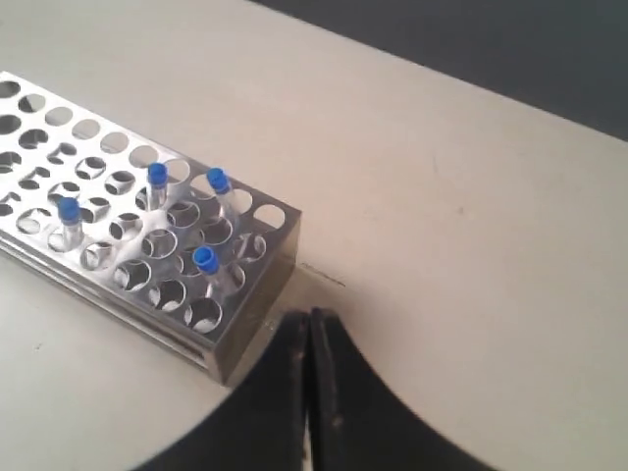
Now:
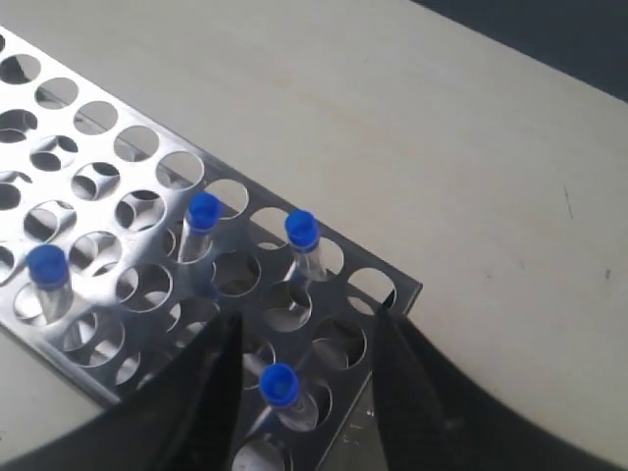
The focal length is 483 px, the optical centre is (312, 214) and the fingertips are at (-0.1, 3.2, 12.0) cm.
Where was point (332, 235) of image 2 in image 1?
[244, 188]
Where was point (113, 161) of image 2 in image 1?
[100, 155]
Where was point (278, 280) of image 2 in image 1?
[210, 217]
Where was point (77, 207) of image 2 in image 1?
[80, 184]
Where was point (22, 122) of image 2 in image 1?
[35, 139]
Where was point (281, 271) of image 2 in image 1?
[213, 212]
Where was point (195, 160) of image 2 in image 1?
[154, 150]
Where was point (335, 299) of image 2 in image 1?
[245, 224]
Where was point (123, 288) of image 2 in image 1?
[113, 229]
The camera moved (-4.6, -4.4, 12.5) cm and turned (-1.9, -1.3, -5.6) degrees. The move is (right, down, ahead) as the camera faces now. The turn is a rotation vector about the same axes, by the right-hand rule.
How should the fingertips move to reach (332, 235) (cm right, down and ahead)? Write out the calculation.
In image 1: (244, 188)
Lens distortion: small
Without the rotation = (244, 188) rotated by (1.9, 1.3, 5.6) degrees = (259, 166)
Shift in x = 259 - 332 = -73 px
Pixels from centre = 259 - 312 = -53 px
Depth = (focal length * move right - pixels from centre * move ahead) / shift = (483 * (-4.6) - (-53) * 12.5) / (-73) = (-2221.8 - (-662.5)) / (-73) = -1559.3 / (-73) = 21.4 cm
Right of the camera = (x - centre x) * depth / focal length = (332 - 312) * 21.4 / 483 = 0.9 cm
Down from the camera = (y - centre y) * depth / focal length = (235 - 214) * 21.4 / 483 = 0.9 cm
Offset = (right, down, depth) - fingertips = (0.9, 0.9, 21.4) - (-0.1, 3.2, 12.0) = (1.0, -2.3, 9.4) cm
If I closed now, would that point be between the fingertips? no
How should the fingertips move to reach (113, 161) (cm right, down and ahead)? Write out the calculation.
In image 1: (100, 155)
Lens distortion: small
Without the rotation = (100, 155) rotated by (1.9, 1.3, 5.6) degrees = (119, 120)
Shift in y = 120 - 161 = -41 px
Pixels from centre = 120 - 214 = -94 px
Depth = (focal length * move down - pixels from centre * move ahead) / shift = (483 * (-4.4) - (-94) * 12.5) / (-41) = (-2125.2 - (-1175)) / (-41) = -950.2 / (-41) = 23.2 cm
Right of the camera = (x - centre x) * depth / focal length = (113 - 312) * 23.2 / 483 = -9.6 cm
Down from the camera = (y - centre y) * depth / focal length = (161 - 214) * 23.2 / 483 = -2.5 cm
Offset = (right, down, depth) - fingertips = (-9.6, -2.5, 23.2) - (-0.1, 3.2, 12.0) = (-9.5, -5.7, 11.2) cm
If I closed now, would that point be between the fingertips? no
